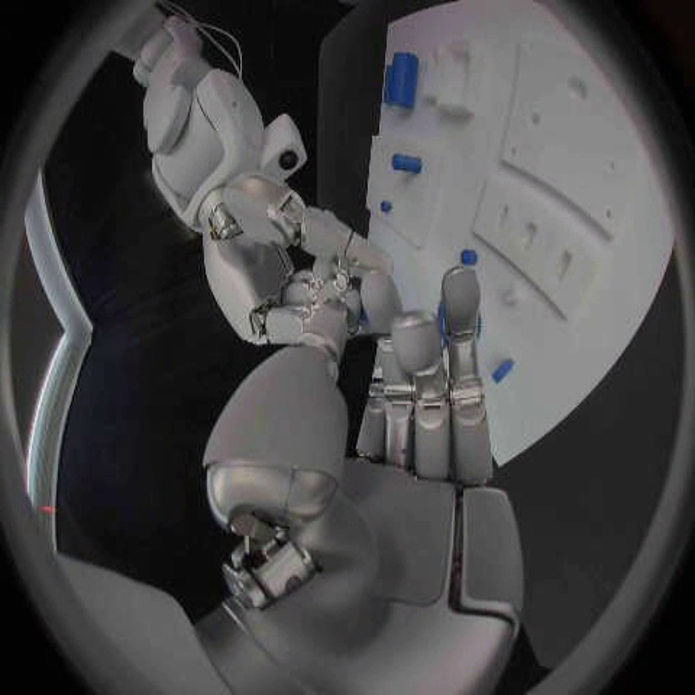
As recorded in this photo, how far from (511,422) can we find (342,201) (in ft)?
1.660

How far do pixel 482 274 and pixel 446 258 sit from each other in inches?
2.04

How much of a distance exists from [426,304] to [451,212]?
4.45 inches

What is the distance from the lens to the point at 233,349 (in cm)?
77.9

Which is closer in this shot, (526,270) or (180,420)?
(526,270)

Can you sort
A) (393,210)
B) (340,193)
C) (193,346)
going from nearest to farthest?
(393,210) < (340,193) < (193,346)

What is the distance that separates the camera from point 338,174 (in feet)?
1.435

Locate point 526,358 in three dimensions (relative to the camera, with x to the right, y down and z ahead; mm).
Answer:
(173, 8, 152)

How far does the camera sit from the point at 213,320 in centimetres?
85.2

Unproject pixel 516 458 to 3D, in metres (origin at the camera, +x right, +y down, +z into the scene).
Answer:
(0.209, 0.112, 0.186)

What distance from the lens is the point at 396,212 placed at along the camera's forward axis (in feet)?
0.875

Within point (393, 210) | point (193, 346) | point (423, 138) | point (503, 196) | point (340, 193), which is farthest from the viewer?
point (193, 346)

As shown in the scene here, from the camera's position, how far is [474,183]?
15.1 centimetres

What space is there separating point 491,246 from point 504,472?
23.4 cm

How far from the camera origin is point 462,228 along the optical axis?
184 mm

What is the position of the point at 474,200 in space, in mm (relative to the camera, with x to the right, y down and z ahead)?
(125, -121, 159)

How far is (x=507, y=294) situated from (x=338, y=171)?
463mm

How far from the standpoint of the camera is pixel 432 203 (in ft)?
0.666

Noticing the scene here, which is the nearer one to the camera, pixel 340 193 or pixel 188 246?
pixel 340 193

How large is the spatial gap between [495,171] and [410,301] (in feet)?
0.649

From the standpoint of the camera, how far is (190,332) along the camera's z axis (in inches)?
31.39

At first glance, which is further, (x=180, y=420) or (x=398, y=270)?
(x=180, y=420)

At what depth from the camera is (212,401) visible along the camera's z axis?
642 mm
